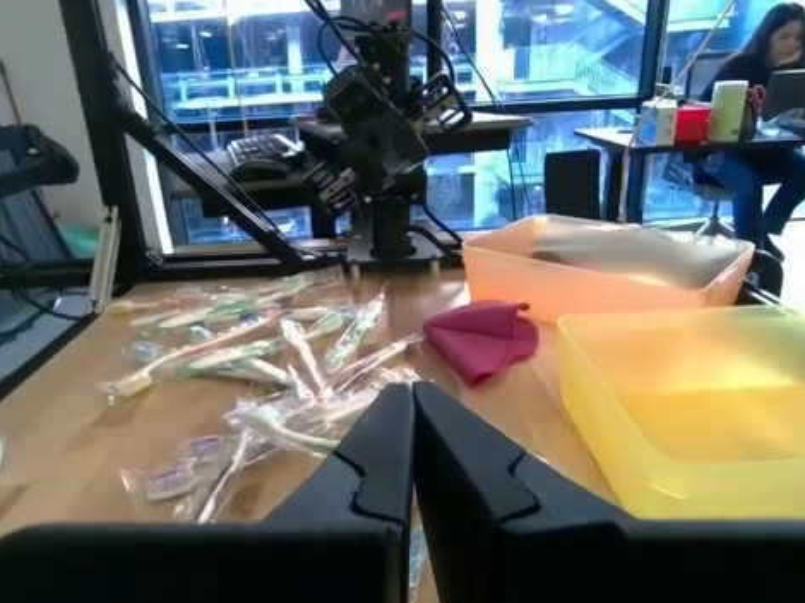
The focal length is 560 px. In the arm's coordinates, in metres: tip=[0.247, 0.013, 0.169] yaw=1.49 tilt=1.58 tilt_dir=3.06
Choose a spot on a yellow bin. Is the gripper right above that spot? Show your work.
Yellow bin: pixel (733, 403)
Where the gripper would land: below the picture
Gap right in the picture: about 0.255 m
Gap up in the picture: about 0.271 m
Picture right, in the arm's axes = (cos(yaw), sin(yaw)) = (cos(1.49), sin(1.49)) = (0.081, 0.997)
Picture up, in the arm's axes = (-sin(yaw), cos(yaw)) = (-0.997, 0.081)
Move = gap right * picture right + gap up * picture up = 0.255 * (0.081, 0.997) + 0.271 * (-0.997, 0.081) = (-0.250, 0.276) m
Goal = tip + move = (0.247, 0.013) + (-0.250, 0.276) = (-0.003, 0.289) m
Length of the move = sqrt((-0.250)^2 + 0.276^2) = 0.372 m
Lined up (within 0.02 m)? 0.372 >= 0.02, so no
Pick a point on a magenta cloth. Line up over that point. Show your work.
Magenta cloth: pixel (482, 338)
Where the gripper would land: below the picture
Gap right in the picture: about 0.086 m
Gap up in the picture: about 0.385 m
Picture right, in the arm's axes = (cos(yaw), sin(yaw)) = (cos(1.49), sin(1.49)) = (0.081, 0.997)
Picture up, in the arm's axes = (-sin(yaw), cos(yaw)) = (-0.997, 0.081)
Move = gap right * picture right + gap up * picture up = 0.086 * (0.081, 0.997) + 0.385 * (-0.997, 0.081) = (-0.377, 0.117) m
Goal = tip + move = (0.247, 0.013) + (-0.377, 0.117) = (-0.130, 0.130) m
Length of the move = sqrt((-0.377)^2 + 0.117^2) = 0.395 m
Lined up before the move (within 0.02 m)? 0.395 >= 0.02, so no
